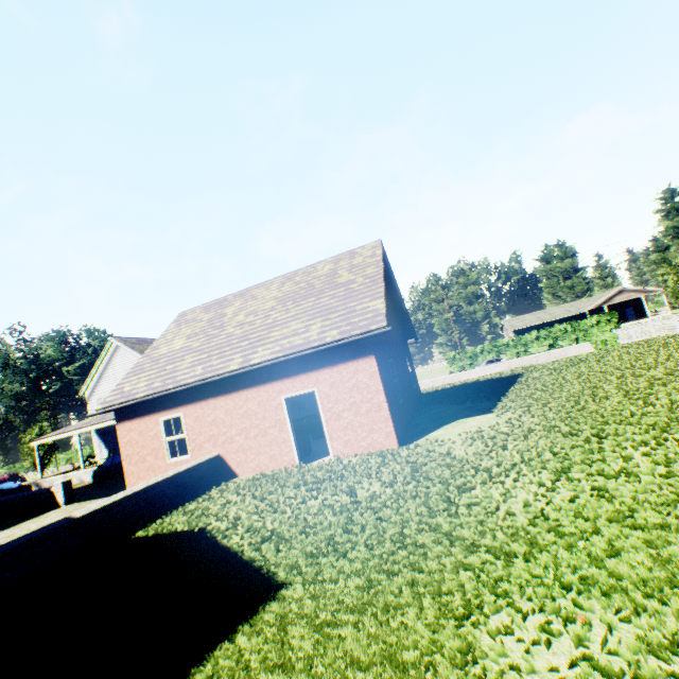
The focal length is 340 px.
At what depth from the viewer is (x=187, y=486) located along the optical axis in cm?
980

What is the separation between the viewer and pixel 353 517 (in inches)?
214

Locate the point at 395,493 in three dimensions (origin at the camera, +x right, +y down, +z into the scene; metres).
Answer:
(0.99, 2.74, 6.02)

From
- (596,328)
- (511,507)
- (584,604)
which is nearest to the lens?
(584,604)

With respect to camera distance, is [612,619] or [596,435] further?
[596,435]

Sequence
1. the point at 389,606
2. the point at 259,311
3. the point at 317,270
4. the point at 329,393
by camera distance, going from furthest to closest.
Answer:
the point at 317,270, the point at 259,311, the point at 329,393, the point at 389,606

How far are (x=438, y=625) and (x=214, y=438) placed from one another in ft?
32.8

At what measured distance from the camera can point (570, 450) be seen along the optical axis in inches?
234

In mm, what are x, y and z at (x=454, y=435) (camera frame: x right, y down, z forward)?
(3115, 2598, 9188)

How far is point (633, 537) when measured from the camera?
3262 millimetres

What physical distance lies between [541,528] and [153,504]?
877 centimetres

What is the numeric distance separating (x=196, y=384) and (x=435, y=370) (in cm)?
7146

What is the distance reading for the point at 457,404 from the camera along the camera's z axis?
14.0m

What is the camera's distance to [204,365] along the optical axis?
12.1 metres

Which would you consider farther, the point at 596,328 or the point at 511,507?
the point at 596,328

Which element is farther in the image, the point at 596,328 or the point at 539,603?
the point at 596,328

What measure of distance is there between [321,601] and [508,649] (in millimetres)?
1803

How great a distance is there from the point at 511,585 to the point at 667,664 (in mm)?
1145

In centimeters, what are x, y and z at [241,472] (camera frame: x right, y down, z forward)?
(-321, 435, 1110)

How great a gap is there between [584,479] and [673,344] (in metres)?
15.5

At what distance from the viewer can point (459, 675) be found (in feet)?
7.80

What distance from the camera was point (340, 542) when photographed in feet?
15.3

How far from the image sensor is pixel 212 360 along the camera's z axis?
39.9 ft
